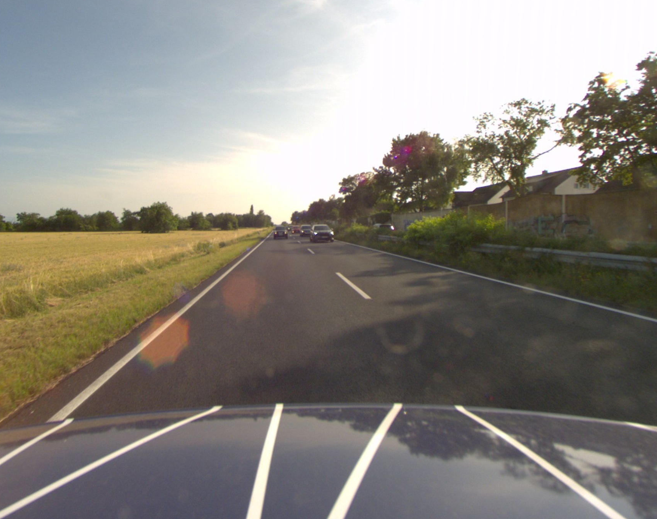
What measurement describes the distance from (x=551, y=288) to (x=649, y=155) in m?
21.4

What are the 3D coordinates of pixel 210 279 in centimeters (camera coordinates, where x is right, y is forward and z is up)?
(-384, 1091, -65)

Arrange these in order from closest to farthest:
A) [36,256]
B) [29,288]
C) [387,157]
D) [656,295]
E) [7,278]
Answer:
1. [656,295]
2. [29,288]
3. [7,278]
4. [36,256]
5. [387,157]

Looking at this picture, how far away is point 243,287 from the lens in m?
9.41

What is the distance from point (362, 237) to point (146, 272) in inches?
676

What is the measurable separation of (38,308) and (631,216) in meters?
28.0

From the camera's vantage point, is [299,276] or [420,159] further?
[420,159]

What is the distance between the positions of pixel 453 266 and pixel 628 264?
5.46m

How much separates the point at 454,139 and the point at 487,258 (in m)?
50.8

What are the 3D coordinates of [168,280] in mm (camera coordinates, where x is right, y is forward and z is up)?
(-5280, 10926, -688)

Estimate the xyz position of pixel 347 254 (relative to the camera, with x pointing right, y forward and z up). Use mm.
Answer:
(848, 19184, 328)

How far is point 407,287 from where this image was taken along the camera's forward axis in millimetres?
9468

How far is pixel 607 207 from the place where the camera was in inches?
910

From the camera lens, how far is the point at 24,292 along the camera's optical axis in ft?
29.0

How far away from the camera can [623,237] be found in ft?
73.3

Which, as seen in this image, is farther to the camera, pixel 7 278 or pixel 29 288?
pixel 7 278

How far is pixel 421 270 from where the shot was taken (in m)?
12.6

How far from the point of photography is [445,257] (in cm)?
1492

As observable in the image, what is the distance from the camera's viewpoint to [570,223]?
25777 millimetres

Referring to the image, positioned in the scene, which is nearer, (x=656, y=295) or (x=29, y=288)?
(x=656, y=295)

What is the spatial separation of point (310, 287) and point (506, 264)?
622 cm

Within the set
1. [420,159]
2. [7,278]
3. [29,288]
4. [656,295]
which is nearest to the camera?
[656,295]

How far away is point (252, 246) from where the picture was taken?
27.3 metres
